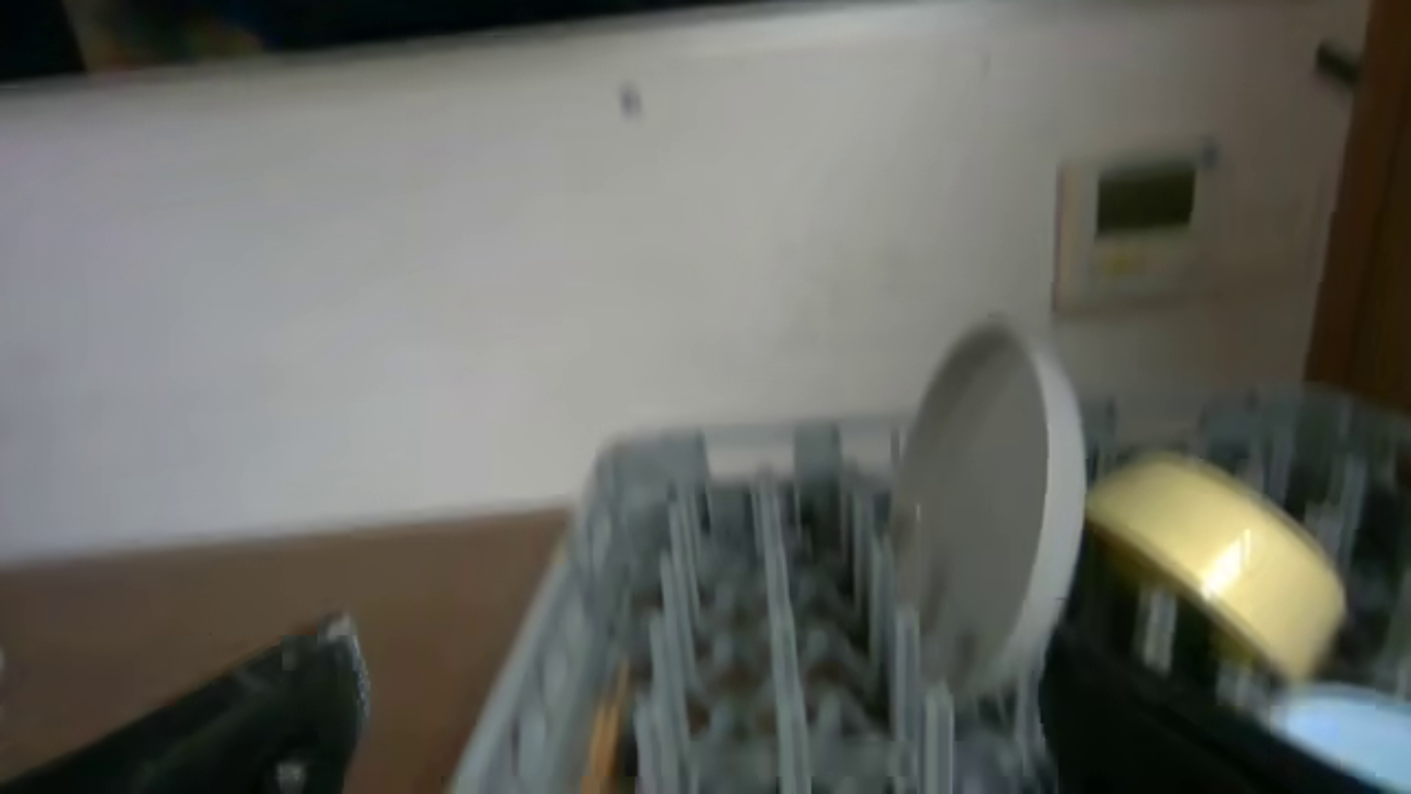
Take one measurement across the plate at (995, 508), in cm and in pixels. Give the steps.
Actual size ≈ 16.9 cm
Edges: (989, 320), (989, 693)
Size in pixels = 693 - 320 = 373 px
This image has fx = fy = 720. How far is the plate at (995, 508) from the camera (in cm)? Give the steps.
Depth = focal length × actual size / size in pixels = 720 × 16.9 / 373 = 32.6 cm
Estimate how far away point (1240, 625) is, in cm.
28.7
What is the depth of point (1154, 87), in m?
0.574
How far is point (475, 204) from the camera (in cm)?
58.5
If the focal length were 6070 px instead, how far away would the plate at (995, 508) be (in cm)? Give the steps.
Depth = focal length × actual size / size in pixels = 6070 × 16.9 / 373 = 275.0 cm
